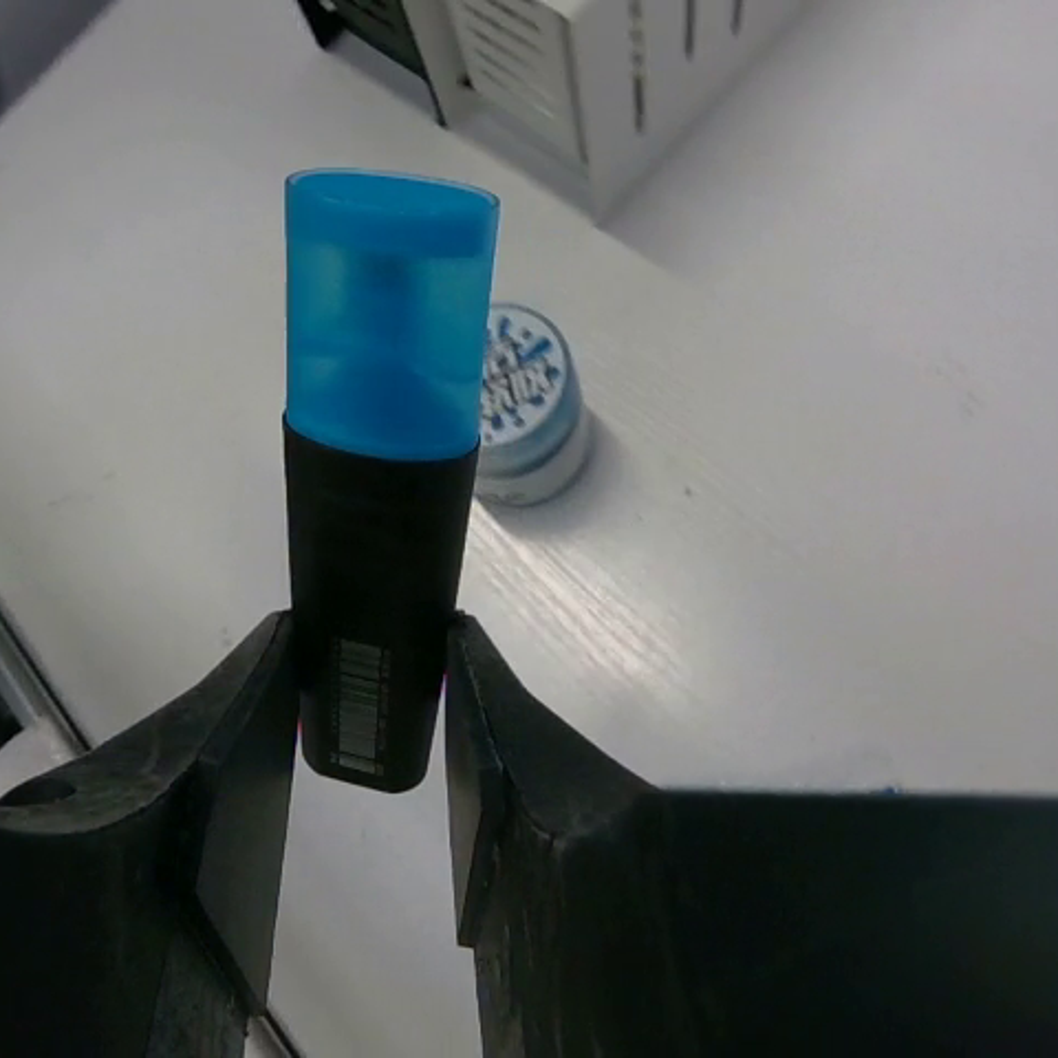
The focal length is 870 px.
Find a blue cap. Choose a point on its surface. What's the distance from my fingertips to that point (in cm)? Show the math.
Where the fingertips would meet: pixel (371, 634), depth: about 14.9 cm
Blue cap: pixel (389, 252), depth: about 9.4 cm
Forward = object depth - fingertip depth = 9.4 - 14.9 = -5.5 cm
Right of the fingertips: about 0.4 cm
Down from the fingertips: about -4.9 cm
Straight-line distance = sqrt(forward^2 + right^2 + down^2) = sqrt((-5.5)^2 + 0.4^2 + (-4.9)^2) = 7.4 cm
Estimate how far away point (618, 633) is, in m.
0.362
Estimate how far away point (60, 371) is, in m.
0.494
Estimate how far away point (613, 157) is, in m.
0.386
